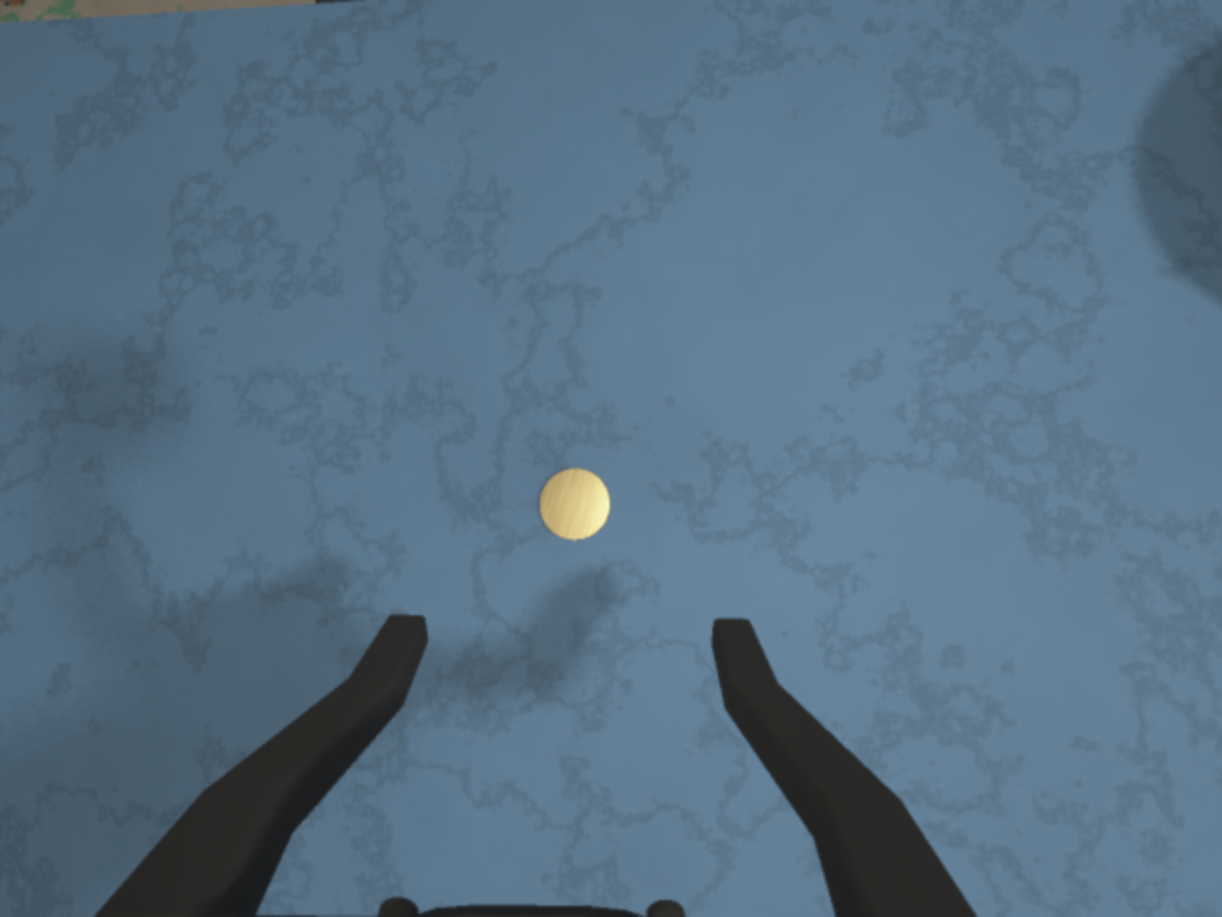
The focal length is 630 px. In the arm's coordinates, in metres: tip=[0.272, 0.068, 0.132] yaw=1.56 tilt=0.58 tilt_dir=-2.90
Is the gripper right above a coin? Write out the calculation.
Coin: at (575, 503)
Going straight down, the gripper lands at: (606, 608)
Offset right in the picture ≈ -0.010 m
Offset up in the picture ≈ 0.035 m
Picture right, in the arm's axes = (cos(yaw), sin(yaw)) = (cos(1.56), sin(1.56)) = (0.011, 1.000)
Picture up, in the arm's axes = (-sin(yaw), cos(yaw)) = (-1.000, 0.011)
Move = offset right * picture right + offset up * picture up = -0.010 * (0.011, 1.000) + 0.035 * (-1.000, 0.011) = (-0.035, -0.010) m
Goal = tip + move = (0.272, 0.068) + (-0.035, -0.010) = (0.237, 0.058) m
Length of the move = sqrt((-0.035)^2 + (-0.010)^2) = 0.036 m
Lined up (within 0.02 m)? 0.036 >= 0.02, so no
